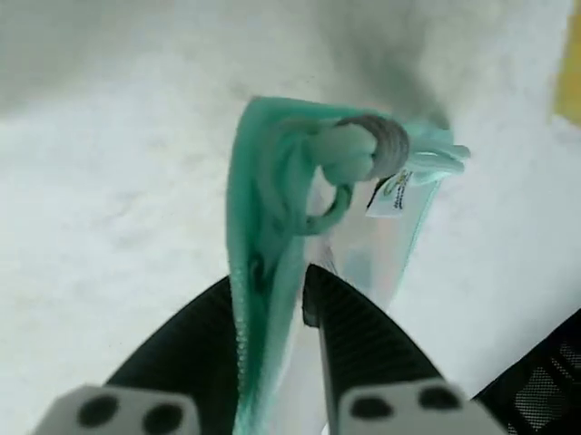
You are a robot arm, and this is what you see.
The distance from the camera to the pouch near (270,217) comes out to 12.3 centimeters.
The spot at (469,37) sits 22.0 centimeters from the camera.
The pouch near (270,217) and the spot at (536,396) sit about 55.5 centimeters from each other.
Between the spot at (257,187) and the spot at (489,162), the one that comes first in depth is the spot at (257,187).
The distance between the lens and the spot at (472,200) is 28.6 centimeters.
